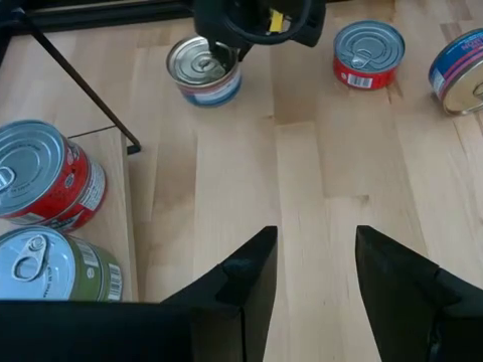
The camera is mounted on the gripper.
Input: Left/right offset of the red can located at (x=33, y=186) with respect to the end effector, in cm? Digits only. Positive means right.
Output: -21.1
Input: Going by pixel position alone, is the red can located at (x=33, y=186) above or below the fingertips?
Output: Above.
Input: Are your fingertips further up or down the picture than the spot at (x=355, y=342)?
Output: Up.
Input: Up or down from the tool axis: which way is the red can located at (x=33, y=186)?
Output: down
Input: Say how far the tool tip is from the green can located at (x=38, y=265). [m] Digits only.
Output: 0.222
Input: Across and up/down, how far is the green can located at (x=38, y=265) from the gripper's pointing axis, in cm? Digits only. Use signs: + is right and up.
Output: (-18.5, -7.6)
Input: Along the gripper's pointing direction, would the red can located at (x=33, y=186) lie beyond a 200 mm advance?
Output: No.
